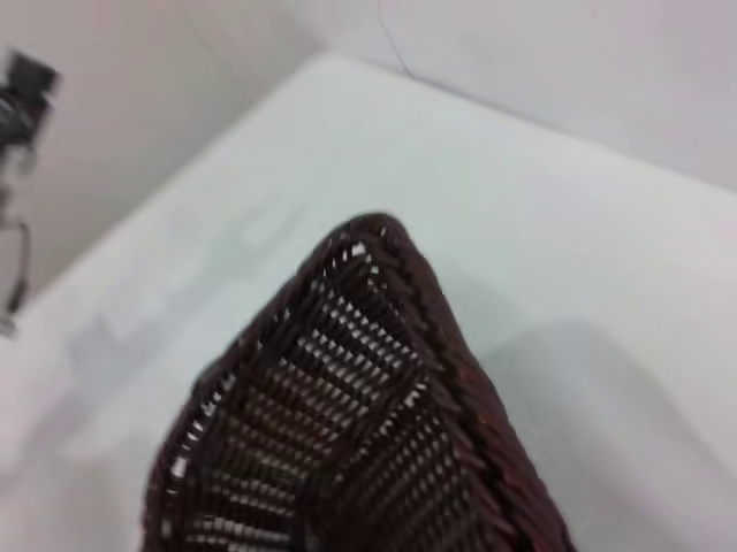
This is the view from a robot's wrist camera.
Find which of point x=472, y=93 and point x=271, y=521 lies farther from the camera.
Point x=472, y=93
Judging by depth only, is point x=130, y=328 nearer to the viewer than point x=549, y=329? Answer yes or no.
No
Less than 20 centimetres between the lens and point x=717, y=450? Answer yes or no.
No
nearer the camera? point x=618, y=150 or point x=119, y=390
Point x=618, y=150
